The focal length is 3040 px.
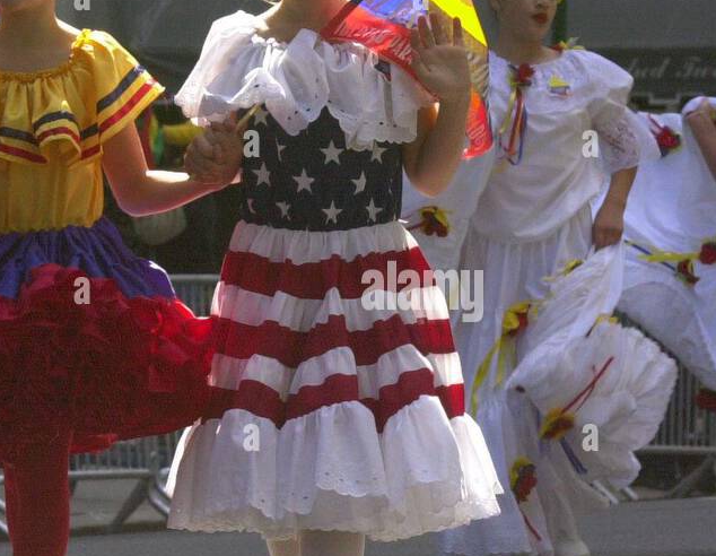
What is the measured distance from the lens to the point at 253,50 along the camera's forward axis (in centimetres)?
723

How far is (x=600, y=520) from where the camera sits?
15119 mm

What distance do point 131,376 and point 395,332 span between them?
2.05ft

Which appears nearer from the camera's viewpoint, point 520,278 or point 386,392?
point 386,392

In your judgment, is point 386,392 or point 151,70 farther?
point 151,70

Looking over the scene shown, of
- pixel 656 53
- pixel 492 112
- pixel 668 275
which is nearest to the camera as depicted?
pixel 492 112

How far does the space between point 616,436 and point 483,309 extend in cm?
66

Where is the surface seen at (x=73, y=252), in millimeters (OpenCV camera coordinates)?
(-654, -58, 7018)

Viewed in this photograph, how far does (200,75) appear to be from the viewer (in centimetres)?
724

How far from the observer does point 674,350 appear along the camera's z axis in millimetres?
12433

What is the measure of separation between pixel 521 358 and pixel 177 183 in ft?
12.7

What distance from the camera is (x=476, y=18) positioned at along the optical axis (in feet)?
24.2

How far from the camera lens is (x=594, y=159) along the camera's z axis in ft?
35.8

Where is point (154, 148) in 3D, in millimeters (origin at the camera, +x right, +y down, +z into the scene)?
(-1669, -1058, 24961)

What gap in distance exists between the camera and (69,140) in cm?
698

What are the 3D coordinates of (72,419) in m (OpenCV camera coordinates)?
(-0.65, 0.32, 6.91)

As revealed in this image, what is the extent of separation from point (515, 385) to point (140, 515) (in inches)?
231

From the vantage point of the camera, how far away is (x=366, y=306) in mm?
7040

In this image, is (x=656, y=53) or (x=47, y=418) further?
(x=656, y=53)

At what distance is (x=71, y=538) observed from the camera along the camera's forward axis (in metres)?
14.6

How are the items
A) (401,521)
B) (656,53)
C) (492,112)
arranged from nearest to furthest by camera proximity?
(401,521) → (492,112) → (656,53)

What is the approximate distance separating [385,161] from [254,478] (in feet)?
2.87

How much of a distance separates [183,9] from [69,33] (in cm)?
2190
